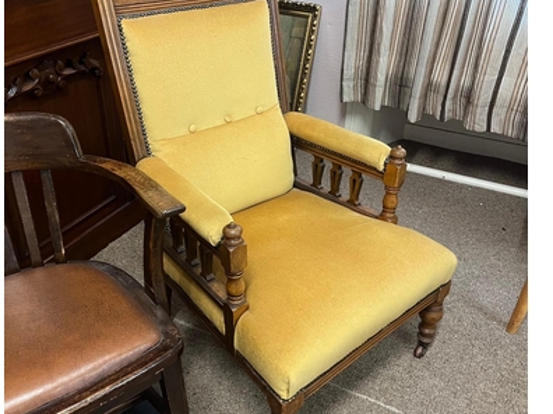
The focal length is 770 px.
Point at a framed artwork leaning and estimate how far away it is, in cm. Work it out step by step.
Location: (299, 46)
Edge pixels: (298, 110), (299, 2)
Span in pixels = sqrt((299 - 298)^2 + (110 - 2)^2) = 108 px
Actual span ≈ 39.8 cm
Distance = focal length * actual span / span in pixels = 770 * 39.8 / 108 = 283.8 cm
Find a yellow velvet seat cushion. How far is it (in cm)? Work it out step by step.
Location: (320, 285)
Edge pixels: (217, 324), (437, 243)
Span in pixels = sqrt((437 - 217)^2 + (324 - 243)^2) = 234 px
Actual span ≈ 53.1 cm
Distance = focal length * actual span / span in pixels = 770 * 53.1 / 234 = 174.7 cm
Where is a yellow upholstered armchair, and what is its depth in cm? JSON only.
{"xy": [250, 183], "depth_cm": 199.7}
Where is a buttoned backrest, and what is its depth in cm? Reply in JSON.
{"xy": [200, 71], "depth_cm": 190.2}
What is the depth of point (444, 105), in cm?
261.1
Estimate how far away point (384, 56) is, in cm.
263.8
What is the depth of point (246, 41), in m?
1.993
